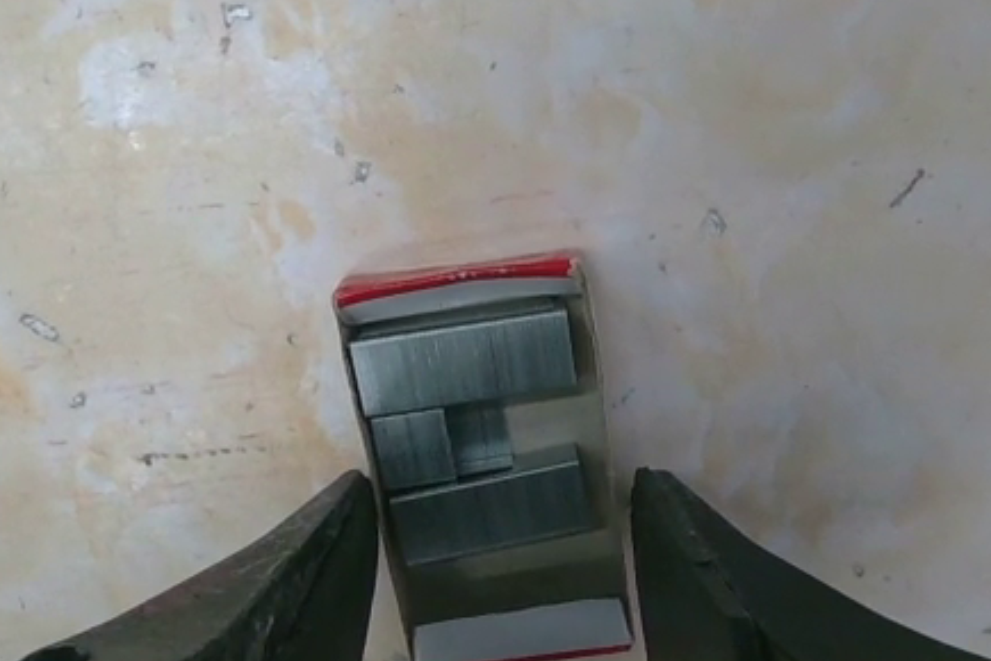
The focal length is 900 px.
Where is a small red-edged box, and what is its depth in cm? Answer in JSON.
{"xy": [468, 356], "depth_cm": 13.7}
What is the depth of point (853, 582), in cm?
15.9
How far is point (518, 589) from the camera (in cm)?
14.9
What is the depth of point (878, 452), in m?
0.152
